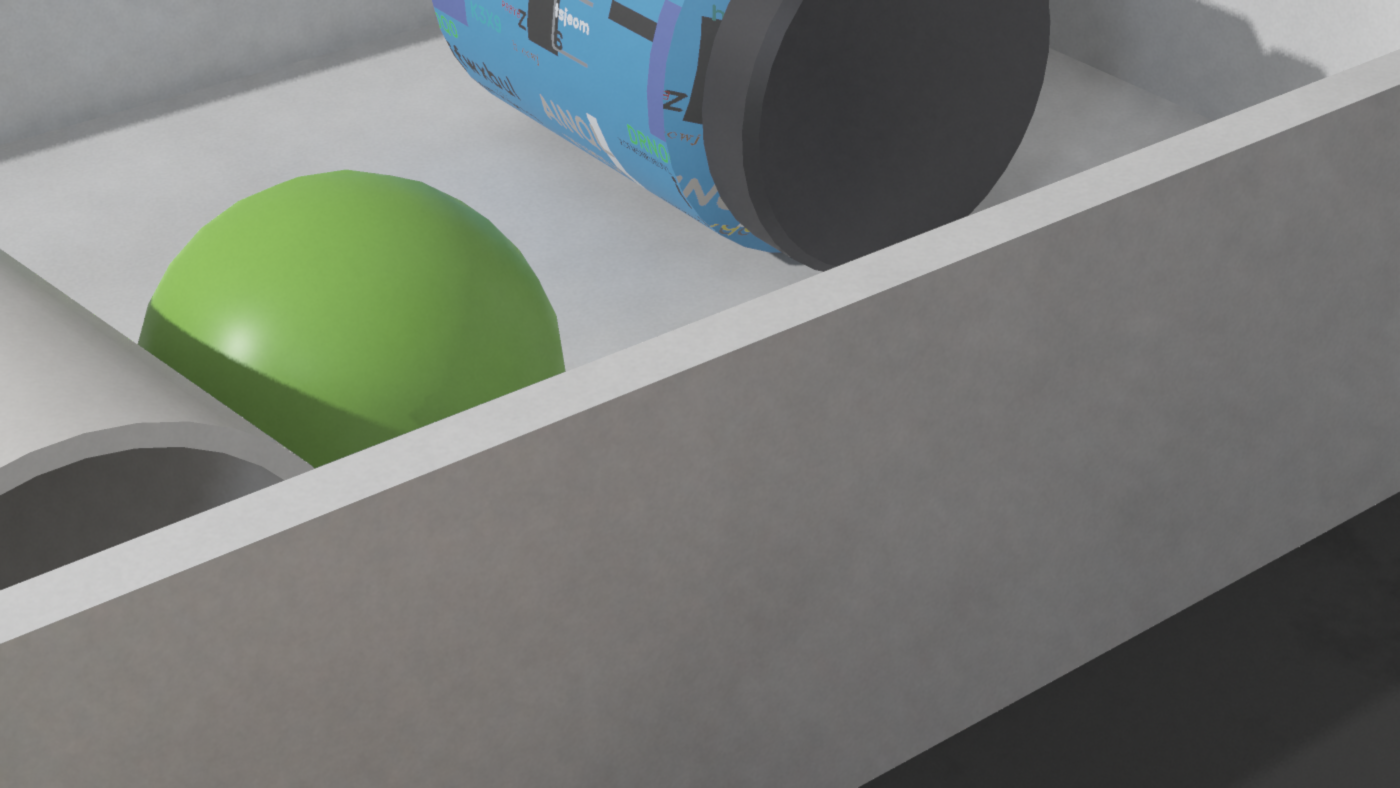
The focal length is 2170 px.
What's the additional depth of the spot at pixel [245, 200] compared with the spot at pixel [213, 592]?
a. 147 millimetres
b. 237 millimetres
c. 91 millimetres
c.
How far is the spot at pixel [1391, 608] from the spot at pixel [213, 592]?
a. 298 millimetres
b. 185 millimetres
b.
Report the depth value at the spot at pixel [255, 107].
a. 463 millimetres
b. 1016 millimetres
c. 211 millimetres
a.
